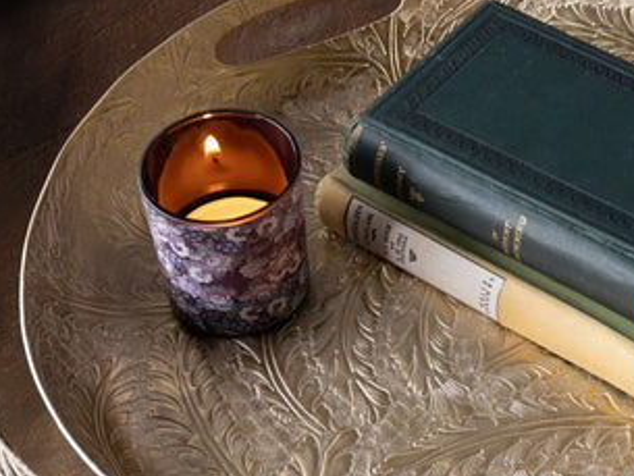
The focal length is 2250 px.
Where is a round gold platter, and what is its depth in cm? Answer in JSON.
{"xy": [433, 381], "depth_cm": 93.5}
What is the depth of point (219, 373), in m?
0.940
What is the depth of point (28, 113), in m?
1.053
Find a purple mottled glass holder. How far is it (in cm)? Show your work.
Position in the image: (238, 248)
Opposite edges: (210, 111), (246, 335)
Span in the image = √((246 − 210)² + (335 − 111)²) = 227 px
Physical span ≈ 9.5 cm
Distance from the camera = focal length × physical span / span in the image = 2250 × 9.5 / 227 = 94.2 cm
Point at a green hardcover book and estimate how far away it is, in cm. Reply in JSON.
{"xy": [541, 296], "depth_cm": 92.6}
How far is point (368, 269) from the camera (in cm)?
97.8
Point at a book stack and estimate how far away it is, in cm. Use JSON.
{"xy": [566, 194], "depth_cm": 91.9}
